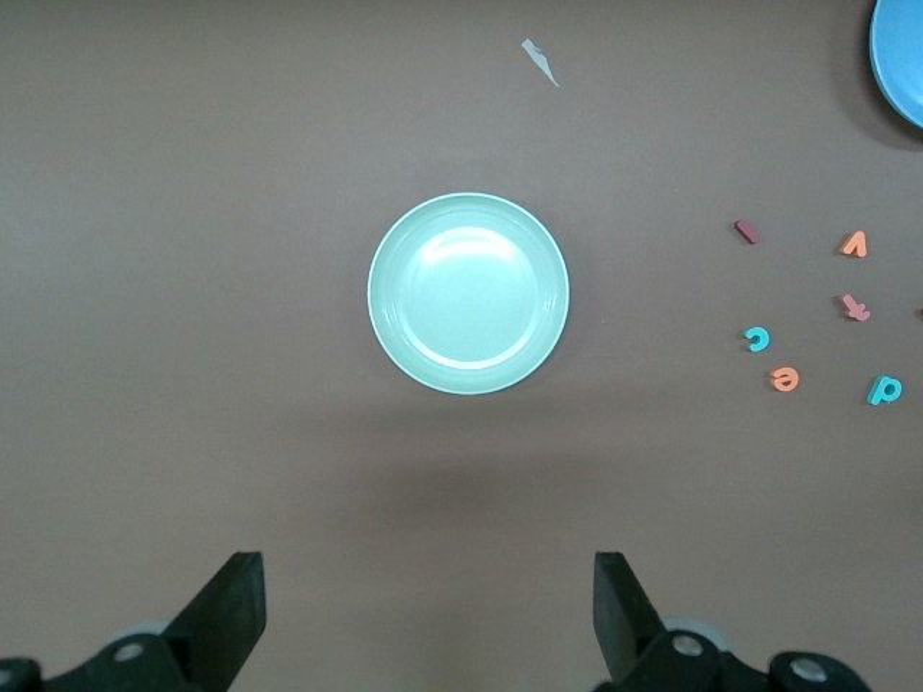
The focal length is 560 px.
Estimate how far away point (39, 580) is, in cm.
62.0
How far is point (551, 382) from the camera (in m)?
0.579
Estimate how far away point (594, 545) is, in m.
0.598
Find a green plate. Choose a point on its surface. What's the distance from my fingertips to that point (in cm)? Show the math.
Where the fingertips would meet: pixel (430, 563), depth ≈ 16.4 cm
Green plate: pixel (469, 294), depth ≈ 56.5 cm
Forward = object depth - fingertip depth = 56.5 - 16.4 = 40.1 cm
Right of the fingertips ≈ 1.4 cm
Down from the fingertips ≈ -12.0 cm
Total distance = sqrt(forward^2 + right^2 + down^2) = sqrt(40.1^2 + 1.4^2 + (-12.0)^2) = 41.9 cm
